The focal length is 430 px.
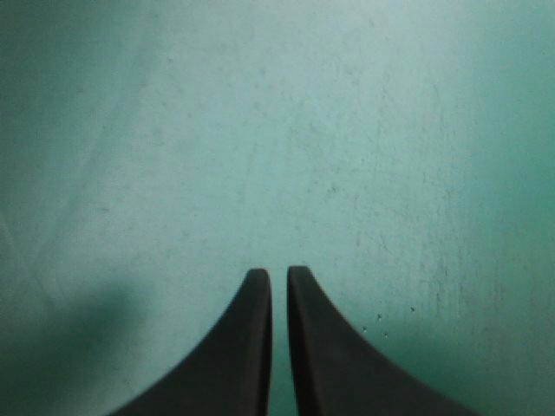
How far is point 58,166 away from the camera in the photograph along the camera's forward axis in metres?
0.164

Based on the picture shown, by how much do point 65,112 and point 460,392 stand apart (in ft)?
0.876

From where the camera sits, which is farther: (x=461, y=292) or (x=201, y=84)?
(x=461, y=292)

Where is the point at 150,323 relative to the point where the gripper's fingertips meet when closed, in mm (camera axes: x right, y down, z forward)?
(-50, 23, 50)

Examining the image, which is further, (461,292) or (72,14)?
(461,292)

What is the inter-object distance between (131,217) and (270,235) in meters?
0.068

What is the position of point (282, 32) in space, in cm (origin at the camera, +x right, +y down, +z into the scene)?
(0.5, -8.9, 24.7)

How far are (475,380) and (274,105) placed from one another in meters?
0.215

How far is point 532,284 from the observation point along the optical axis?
13.48 inches

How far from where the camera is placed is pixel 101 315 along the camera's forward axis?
0.161 meters

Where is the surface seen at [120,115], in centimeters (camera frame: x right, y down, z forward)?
(-6.5, -3.0, 18.2)

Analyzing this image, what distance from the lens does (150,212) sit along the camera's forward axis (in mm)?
180

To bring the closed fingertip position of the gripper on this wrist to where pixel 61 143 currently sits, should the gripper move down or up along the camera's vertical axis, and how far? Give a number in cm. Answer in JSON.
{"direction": "up", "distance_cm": 4.8}

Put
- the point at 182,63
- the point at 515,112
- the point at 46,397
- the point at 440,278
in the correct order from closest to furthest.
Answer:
the point at 46,397
the point at 182,63
the point at 440,278
the point at 515,112

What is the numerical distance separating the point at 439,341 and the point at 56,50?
0.841ft

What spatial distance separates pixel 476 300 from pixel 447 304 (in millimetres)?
32

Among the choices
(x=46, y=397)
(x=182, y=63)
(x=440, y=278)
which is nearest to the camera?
(x=46, y=397)

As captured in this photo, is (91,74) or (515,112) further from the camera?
(515,112)

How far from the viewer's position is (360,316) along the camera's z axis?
0.762 feet

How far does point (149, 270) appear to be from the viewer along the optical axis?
174 mm

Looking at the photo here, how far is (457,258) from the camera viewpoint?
294mm

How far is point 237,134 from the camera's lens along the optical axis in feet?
0.700

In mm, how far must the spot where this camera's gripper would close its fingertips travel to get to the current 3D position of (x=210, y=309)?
75

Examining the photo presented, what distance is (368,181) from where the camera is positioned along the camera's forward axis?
10.25 inches

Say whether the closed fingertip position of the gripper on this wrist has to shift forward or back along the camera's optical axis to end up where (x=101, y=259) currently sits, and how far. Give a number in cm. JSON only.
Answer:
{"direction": "forward", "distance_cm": 4.5}

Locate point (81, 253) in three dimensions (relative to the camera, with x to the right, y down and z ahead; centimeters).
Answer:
(-7.2, 2.5, 16.2)

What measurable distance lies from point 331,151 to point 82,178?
0.136m
